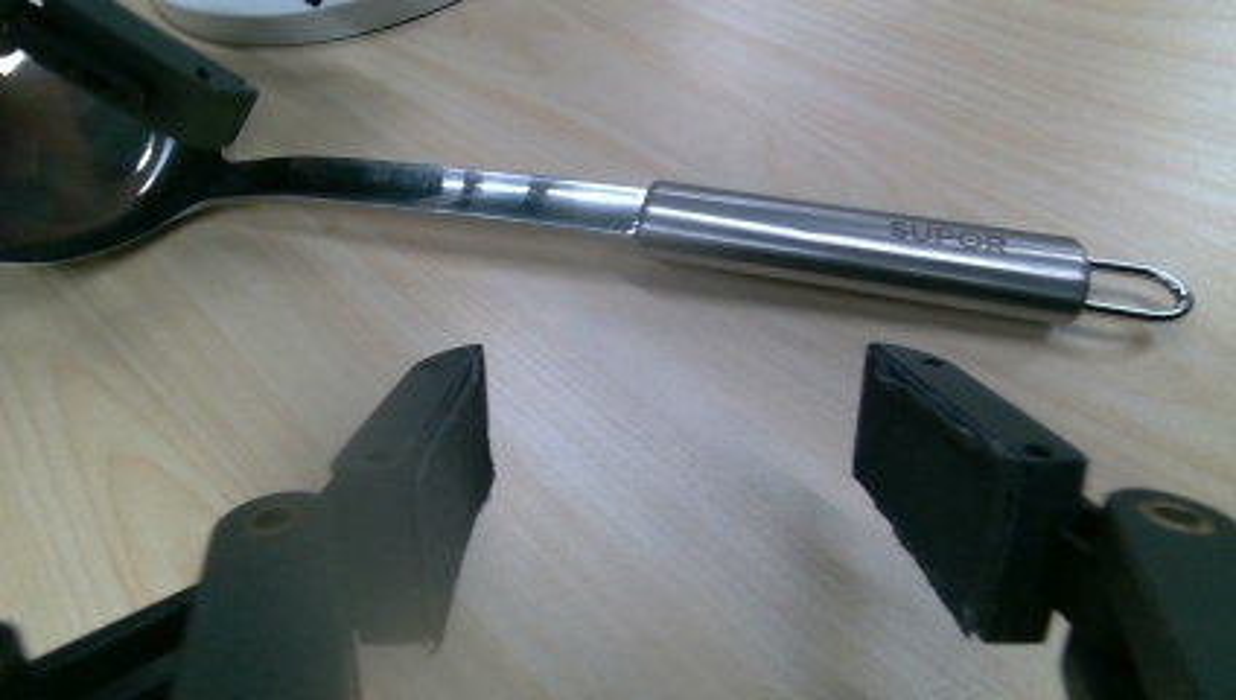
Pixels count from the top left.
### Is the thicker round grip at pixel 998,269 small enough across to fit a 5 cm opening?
Yep

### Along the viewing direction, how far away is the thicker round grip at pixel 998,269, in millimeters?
Its depth is about 138 mm.

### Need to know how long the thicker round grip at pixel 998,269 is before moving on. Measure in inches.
Around 3.9 in, longest side.

